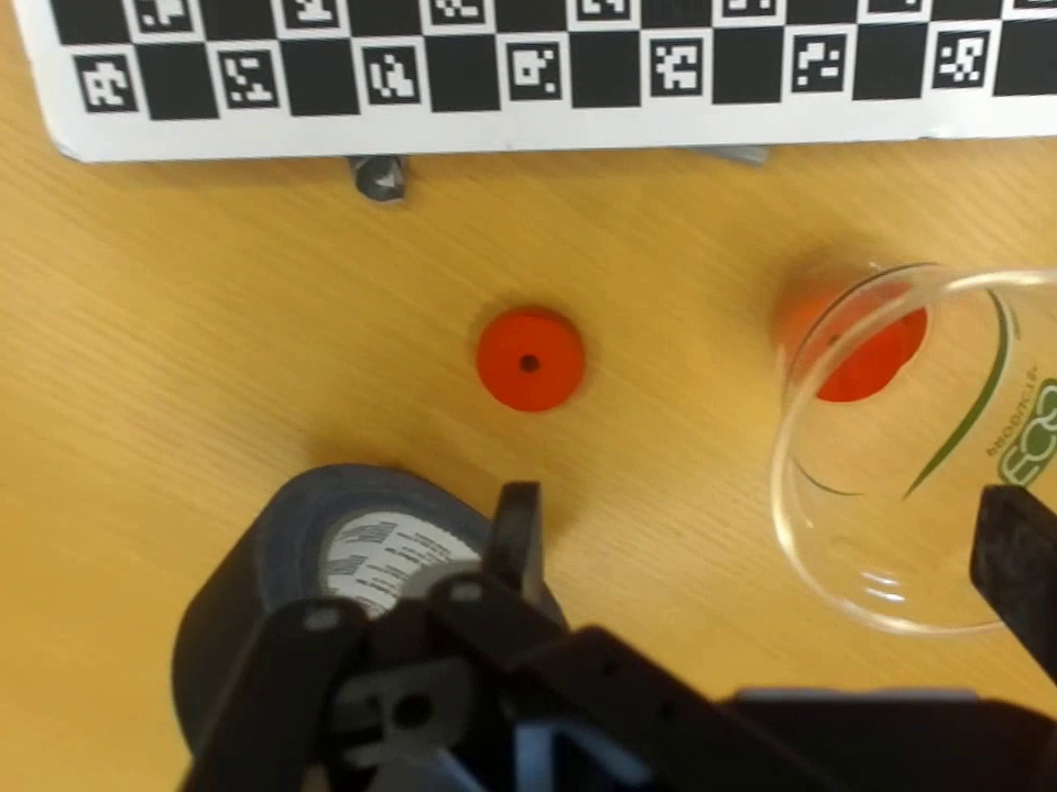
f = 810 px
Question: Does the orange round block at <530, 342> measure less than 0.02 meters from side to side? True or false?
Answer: False

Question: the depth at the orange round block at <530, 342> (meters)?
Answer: 0.272 meters

